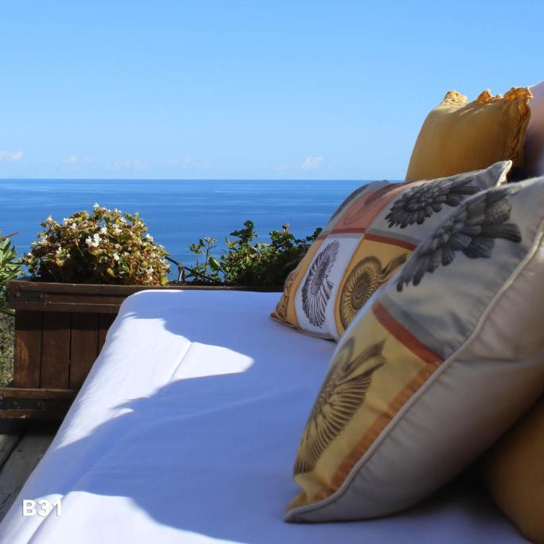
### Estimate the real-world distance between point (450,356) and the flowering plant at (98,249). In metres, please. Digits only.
1.91

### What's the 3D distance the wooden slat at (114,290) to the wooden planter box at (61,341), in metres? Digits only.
0.19

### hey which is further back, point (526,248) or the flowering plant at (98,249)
flowering plant at (98,249)

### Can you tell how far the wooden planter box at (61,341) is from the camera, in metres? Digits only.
3.19

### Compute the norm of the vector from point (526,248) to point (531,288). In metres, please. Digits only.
0.05

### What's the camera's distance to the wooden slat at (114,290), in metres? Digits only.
3.19

